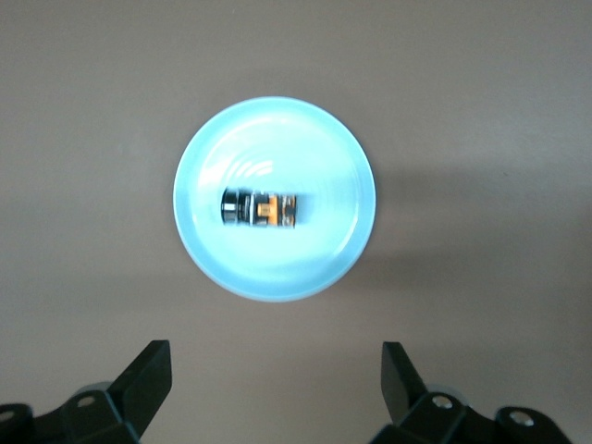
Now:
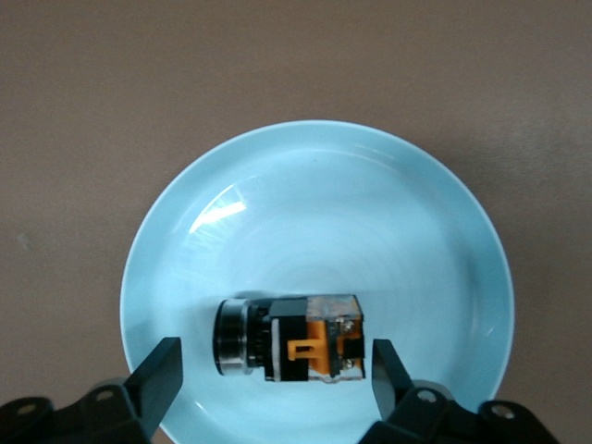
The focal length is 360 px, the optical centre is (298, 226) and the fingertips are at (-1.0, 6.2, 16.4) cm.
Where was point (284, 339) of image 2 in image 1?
[256, 203]
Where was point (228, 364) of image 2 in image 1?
[228, 218]
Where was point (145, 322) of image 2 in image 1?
[186, 195]
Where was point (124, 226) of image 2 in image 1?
[177, 146]
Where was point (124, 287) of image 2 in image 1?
[176, 177]
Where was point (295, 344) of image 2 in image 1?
[261, 207]
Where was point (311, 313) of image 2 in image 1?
[271, 194]
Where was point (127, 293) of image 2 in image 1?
[178, 179]
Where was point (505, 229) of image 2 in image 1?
[381, 169]
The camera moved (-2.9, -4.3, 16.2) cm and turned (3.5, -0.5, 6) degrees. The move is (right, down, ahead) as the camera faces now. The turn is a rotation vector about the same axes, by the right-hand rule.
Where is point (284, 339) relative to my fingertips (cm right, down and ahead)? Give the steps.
Match in image 1: (256, 203)
Lens distortion: small
With the camera's turn undone = (256, 203) rotated by (-3.5, 0.5, -6) degrees = (258, 229)
Shift in y = 229 - 339 = -110 px
Pixels from centre = 229 - 226 = 3 px
Depth = (focal length * move down - pixels from centre * move ahead) / shift = (360 * (-4.3) - 3 * 16.2) / (-110) = (-1548 - 48.6) / (-110) = -1596.6 / (-110) = 14.5 cm
Right of the camera = (x - centre x) * depth / focal length = (284 - 298) * 14.5 / 360 = -0.6 cm
Down from the camera = (y - centre y) * depth / focal length = (339 - 226) * 14.5 / 360 = 4.6 cm
Offset = (right, down, depth) - fingertips = (-0.6, 4.6, 14.5) - (-1.0, 6.2, 16.4) = (0.4, -1.6, -1.9) cm
Between the fingers? no
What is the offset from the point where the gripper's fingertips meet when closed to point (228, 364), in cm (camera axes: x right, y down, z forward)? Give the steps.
Match in image 1: (228, 218)
Lens distortion: small
With the camera's turn undone = (228, 218) rotated by (-3.5, 0.5, -6) degrees = (232, 247)
Shift in y = 247 - 364 = -117 px
Pixels from centre = 247 - 226 = 21 px
Depth = (focal length * move down - pixels from centre * move ahead) / shift = (360 * (-4.3) - 21 * 16.2) / (-117) = (-1548 - 340.2) / (-117) = -1888.2 / (-117) = 16.1 cm
Right of the camera = (x - centre x) * depth / focal length = (228 - 298) * 16.1 / 360 = -3.1 cm
Down from the camera = (y - centre y) * depth / focal length = (364 - 226) * 16.1 / 360 = 6.2 cm
Offset = (right, down, depth) - fingertips = (-3.1, 6.2, 16.1) - (-1.0, 6.2, 16.4) = (-2.1, 0.0, -0.3) cm
Between the fingers? maybe
